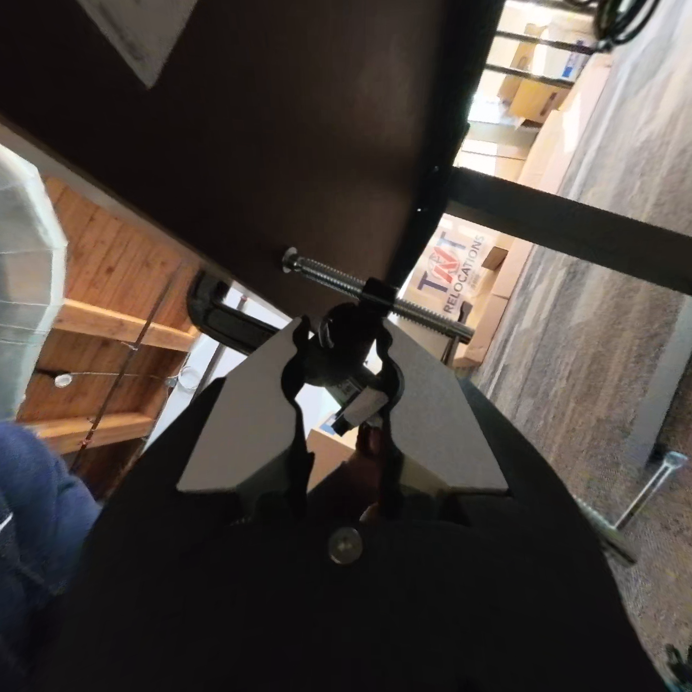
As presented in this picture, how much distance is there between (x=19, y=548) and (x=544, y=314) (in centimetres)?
176.4

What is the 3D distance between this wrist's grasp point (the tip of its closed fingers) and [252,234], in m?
0.067

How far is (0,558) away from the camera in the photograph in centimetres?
21.0

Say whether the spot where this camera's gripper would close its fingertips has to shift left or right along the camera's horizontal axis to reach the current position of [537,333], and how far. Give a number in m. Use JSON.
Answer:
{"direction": "right", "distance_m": 0.940}

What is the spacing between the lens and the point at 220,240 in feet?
0.448

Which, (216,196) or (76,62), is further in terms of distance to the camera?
(216,196)

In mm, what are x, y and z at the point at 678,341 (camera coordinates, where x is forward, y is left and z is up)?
(648, -741, 9)

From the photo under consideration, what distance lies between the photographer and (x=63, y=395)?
292.4 centimetres

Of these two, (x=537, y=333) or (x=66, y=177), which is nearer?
(x=66, y=177)

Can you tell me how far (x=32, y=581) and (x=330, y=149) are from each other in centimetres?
39.2

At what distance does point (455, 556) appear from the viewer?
49 millimetres

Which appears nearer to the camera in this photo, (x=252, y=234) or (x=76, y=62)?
(x=76, y=62)

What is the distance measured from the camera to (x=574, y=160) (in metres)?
2.023

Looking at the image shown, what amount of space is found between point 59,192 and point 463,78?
3.146 m

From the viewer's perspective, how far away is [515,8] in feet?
9.848

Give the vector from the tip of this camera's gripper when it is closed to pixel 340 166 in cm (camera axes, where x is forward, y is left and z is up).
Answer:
(7.4, 0.3, 12.6)

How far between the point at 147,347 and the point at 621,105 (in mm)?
4700

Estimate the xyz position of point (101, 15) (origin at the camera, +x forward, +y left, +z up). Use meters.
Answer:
(0.070, 0.059, 0.080)

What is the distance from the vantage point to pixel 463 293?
2.963 meters

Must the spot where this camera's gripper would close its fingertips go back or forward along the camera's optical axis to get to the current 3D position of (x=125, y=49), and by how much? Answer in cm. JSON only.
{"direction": "back", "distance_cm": 7.6}

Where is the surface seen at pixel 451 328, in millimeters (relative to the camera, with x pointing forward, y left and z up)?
(177, -64, 11)

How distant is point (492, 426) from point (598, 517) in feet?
2.973

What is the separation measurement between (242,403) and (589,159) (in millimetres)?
2512

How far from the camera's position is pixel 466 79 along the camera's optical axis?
42.8 centimetres

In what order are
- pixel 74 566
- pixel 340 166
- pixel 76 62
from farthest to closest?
1. pixel 74 566
2. pixel 340 166
3. pixel 76 62

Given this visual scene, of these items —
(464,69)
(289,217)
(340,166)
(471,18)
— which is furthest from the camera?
(464,69)

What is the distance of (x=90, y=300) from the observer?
2.807 m
